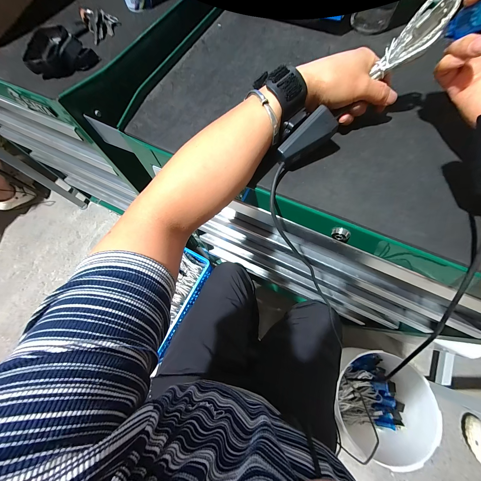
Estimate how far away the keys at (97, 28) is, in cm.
38.1
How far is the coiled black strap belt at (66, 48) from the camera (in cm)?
34.1
